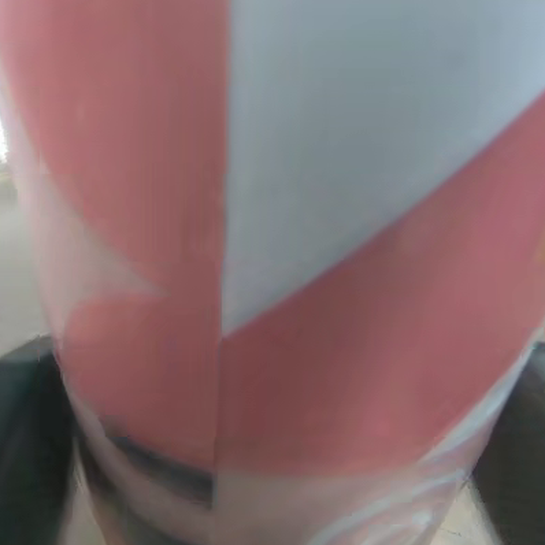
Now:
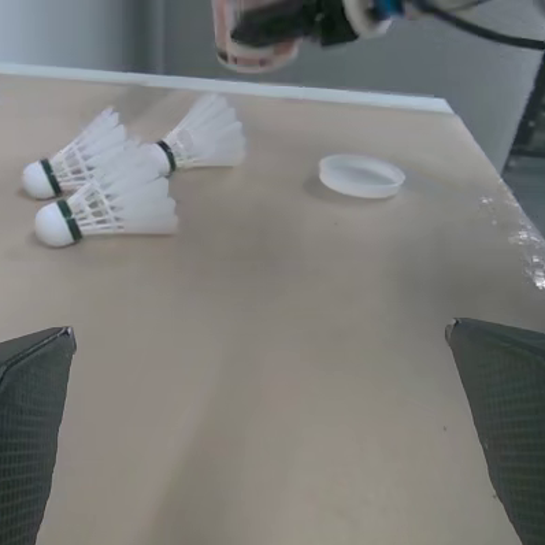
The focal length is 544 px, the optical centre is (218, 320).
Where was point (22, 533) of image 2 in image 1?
on the gripper
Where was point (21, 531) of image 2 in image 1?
on the gripper
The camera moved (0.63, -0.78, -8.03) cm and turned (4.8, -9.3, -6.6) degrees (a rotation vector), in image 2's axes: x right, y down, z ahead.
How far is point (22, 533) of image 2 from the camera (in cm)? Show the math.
Match in image 1: it moves with the camera, so can't triangulate
Estimated depth ~ 7.3 cm
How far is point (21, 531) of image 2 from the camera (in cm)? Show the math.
Match in image 1: it moves with the camera, so can't triangulate
Estimated depth ~ 7.2 cm
